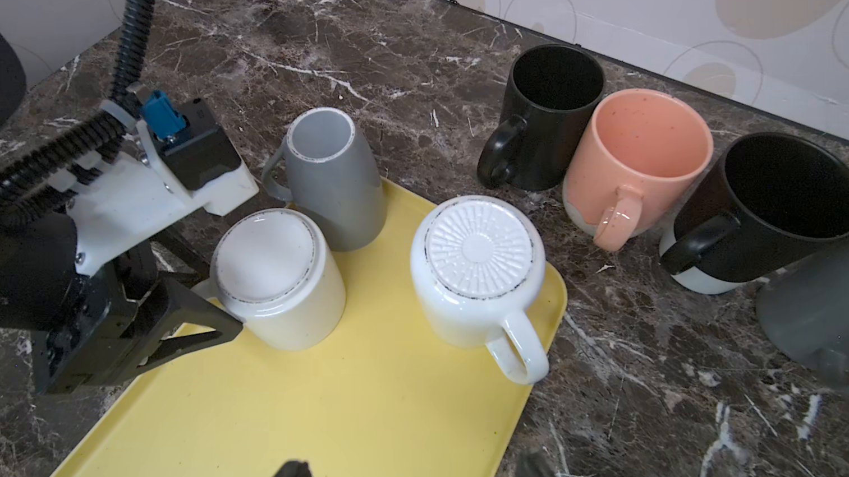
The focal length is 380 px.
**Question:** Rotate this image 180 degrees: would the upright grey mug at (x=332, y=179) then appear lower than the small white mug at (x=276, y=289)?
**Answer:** Yes

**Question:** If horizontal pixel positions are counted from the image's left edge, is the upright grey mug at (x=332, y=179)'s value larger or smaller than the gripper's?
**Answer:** Smaller

